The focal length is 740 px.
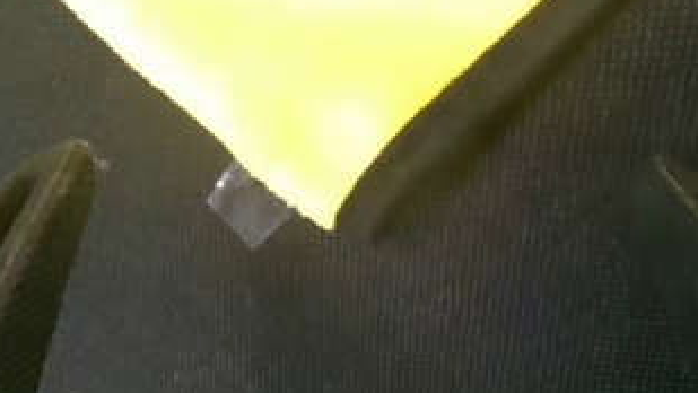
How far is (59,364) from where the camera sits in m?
0.207

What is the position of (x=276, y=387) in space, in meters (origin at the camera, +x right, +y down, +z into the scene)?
(-0.019, 0.050, 0.191)

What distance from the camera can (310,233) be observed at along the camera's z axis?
17.4 cm

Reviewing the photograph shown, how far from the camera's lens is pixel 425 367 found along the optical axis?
17.8 centimetres

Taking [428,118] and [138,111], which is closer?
[428,118]

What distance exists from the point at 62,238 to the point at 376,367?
9.4cm

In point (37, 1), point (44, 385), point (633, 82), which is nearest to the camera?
point (633, 82)

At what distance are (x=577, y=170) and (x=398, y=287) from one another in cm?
4.8

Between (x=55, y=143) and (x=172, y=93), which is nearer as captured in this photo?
(x=172, y=93)

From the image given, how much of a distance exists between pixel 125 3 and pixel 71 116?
37mm

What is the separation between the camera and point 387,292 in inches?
6.86

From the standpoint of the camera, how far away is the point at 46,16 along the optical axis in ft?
0.565

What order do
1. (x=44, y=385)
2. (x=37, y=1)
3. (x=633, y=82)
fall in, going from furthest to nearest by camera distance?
1. (x=44, y=385)
2. (x=37, y=1)
3. (x=633, y=82)

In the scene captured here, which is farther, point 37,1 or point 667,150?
point 37,1

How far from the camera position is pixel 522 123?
6.10 inches

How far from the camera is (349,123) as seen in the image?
0.150 metres

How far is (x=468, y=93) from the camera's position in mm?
151

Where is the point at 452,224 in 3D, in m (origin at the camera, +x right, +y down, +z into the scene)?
(0.023, 0.006, 0.165)

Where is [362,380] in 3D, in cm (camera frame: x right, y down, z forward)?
(0.3, 4.6, 18.4)

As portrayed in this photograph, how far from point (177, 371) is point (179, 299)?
0.022 metres

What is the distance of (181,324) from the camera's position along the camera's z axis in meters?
0.192

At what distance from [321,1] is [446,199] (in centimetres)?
5.1

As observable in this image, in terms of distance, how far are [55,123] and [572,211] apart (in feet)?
0.412
